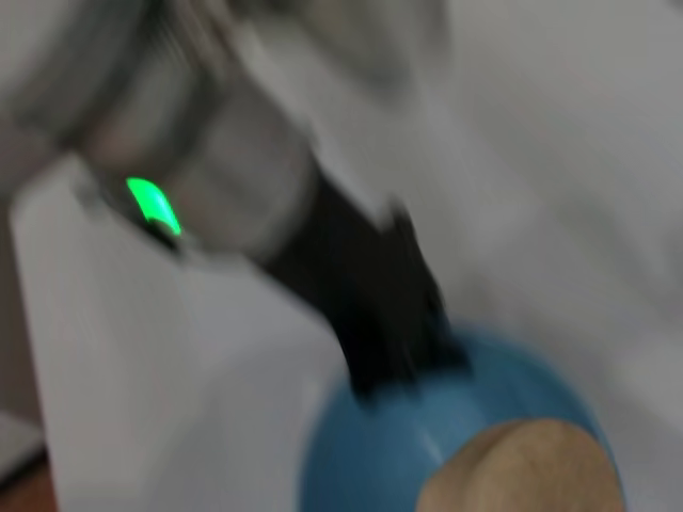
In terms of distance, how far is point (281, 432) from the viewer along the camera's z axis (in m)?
0.438

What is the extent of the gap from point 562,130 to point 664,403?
18.3 cm

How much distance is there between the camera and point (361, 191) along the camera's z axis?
0.466 meters

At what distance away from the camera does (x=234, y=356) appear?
480 millimetres

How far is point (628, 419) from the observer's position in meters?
0.345

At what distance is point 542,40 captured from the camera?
46.2 centimetres

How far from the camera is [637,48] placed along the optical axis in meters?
0.430

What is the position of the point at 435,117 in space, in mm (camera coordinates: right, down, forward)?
(63, -101, 467)

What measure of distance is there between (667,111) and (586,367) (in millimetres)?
167

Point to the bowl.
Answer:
(374,460)

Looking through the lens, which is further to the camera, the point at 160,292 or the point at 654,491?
the point at 160,292

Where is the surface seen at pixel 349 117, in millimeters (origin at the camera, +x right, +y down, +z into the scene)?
(1, -109, 506)

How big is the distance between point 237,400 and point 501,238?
0.215m

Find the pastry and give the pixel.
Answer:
(523, 469)

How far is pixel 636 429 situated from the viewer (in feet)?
1.104

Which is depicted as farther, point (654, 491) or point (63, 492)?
point (63, 492)

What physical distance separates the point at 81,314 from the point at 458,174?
33.2 centimetres

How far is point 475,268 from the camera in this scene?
416 mm
